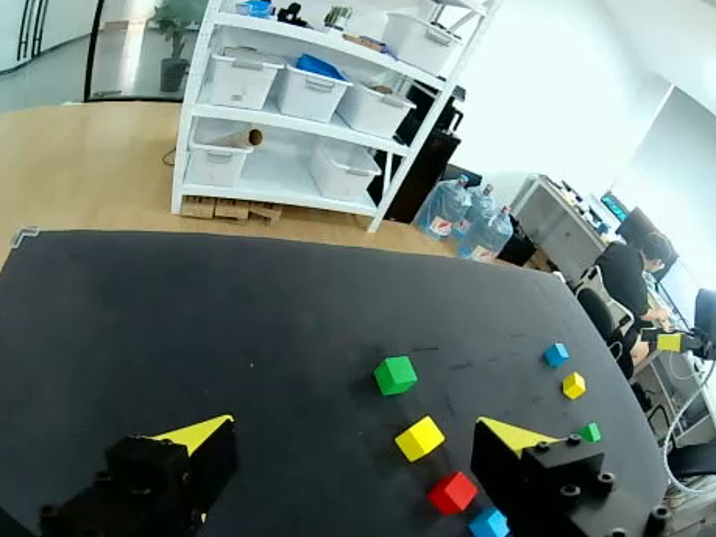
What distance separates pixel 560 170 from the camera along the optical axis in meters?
2.55

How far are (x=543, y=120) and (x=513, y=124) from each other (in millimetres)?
313

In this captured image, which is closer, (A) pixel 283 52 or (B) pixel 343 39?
(B) pixel 343 39

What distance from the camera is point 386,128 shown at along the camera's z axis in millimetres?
1499

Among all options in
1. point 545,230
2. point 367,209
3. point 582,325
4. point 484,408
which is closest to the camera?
point 484,408

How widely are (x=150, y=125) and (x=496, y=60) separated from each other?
248.4 centimetres

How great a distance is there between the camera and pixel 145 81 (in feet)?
7.03

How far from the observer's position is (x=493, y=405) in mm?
377

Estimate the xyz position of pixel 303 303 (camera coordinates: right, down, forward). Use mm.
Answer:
(-63, 40, 372)

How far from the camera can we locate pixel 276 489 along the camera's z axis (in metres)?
0.21

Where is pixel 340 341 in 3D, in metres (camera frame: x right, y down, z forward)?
(-0.019, 0.080, 0.356)

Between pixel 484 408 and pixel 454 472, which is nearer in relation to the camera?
pixel 454 472

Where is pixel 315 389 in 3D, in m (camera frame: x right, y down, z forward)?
(-0.041, 0.116, 0.299)

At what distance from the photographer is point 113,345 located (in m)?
0.23

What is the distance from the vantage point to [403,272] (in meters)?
0.50

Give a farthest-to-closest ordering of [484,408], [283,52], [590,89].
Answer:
[590,89]
[283,52]
[484,408]

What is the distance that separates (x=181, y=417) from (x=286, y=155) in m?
1.83

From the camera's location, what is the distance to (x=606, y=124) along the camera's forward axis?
7.310ft

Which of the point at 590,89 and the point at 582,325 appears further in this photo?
the point at 590,89

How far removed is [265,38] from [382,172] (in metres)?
1.03

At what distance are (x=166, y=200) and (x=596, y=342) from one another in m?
1.84

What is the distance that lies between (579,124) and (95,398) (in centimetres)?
328.2

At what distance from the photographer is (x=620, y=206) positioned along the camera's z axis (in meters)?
2.42
